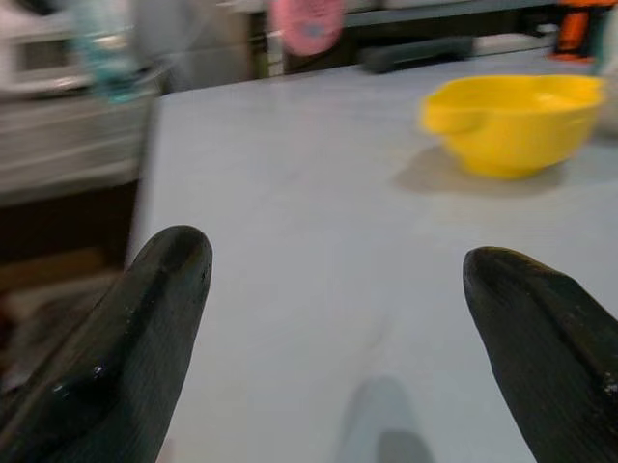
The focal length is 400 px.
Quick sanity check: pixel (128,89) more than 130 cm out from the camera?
no
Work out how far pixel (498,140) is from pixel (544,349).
From pixel (498,140) to pixel (544,349) it is 20.8 cm.
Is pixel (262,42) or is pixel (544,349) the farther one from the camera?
Ranking pixel (262,42) and pixel (544,349) by depth, the farther comes out as pixel (262,42).
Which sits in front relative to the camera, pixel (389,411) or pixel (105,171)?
Comparing pixel (389,411) and pixel (105,171), the smaller distance from the camera belongs to pixel (389,411).
